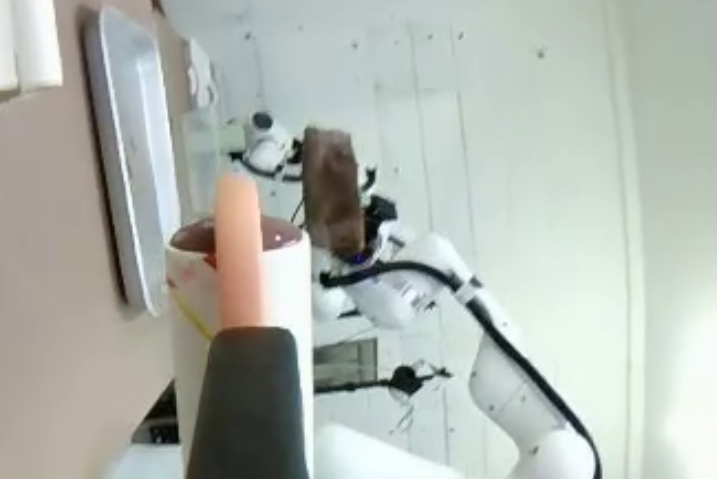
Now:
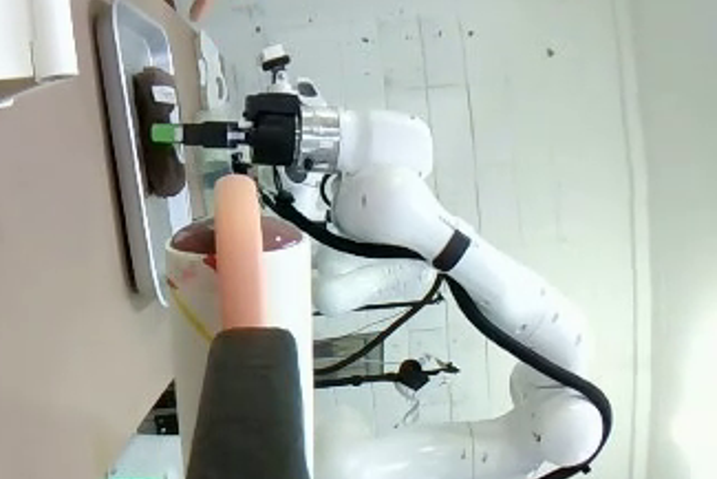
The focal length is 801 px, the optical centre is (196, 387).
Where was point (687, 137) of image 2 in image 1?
[677, 138]
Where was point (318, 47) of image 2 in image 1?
[308, 53]
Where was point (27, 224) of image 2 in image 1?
[16, 234]
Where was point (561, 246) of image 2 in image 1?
[553, 249]
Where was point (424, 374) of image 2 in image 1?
[418, 379]
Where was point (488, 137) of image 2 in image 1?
[479, 142]
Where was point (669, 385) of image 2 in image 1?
[664, 386]
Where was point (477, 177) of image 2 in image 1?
[468, 182]
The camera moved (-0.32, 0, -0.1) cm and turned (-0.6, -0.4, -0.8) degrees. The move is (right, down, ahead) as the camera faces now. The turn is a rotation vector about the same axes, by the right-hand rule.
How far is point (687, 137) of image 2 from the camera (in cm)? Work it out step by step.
In image 1: (677, 138)
Lens distortion: too large to triangulate
Estimated depth ≈ 281.6 cm
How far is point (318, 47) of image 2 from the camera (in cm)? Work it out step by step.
In image 1: (308, 53)
Lens distortion: too large to triangulate
Estimated depth ≈ 368.9 cm
